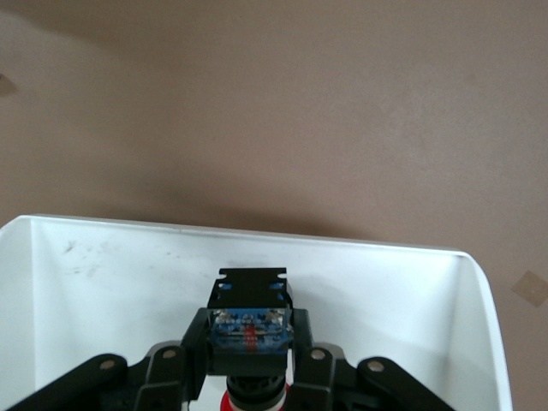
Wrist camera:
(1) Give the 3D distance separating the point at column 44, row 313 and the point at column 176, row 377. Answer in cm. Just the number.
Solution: 14.5
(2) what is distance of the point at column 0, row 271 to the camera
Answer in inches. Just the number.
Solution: 7.0
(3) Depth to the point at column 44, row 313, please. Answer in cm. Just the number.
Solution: 19.9
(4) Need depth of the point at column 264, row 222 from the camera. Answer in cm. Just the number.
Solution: 32.7
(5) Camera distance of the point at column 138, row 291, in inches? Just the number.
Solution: 7.6
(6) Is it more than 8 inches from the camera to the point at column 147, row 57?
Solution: yes
